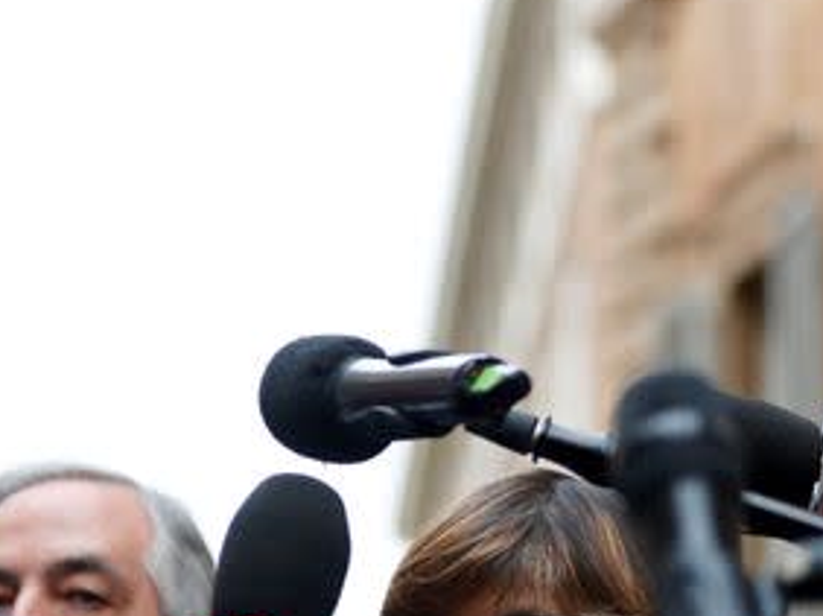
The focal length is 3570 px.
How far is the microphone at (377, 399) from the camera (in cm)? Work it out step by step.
Opposite edges: (266, 363), (523, 399)
Physical size parallel to the image plane ≈ 26.3 cm
Size in pixels = √((523 - 266)² + (399 - 363)²) = 260 px
Depth = focal length · physical size / size in pixels = 3570 · 26.3 / 260 = 361.1 cm
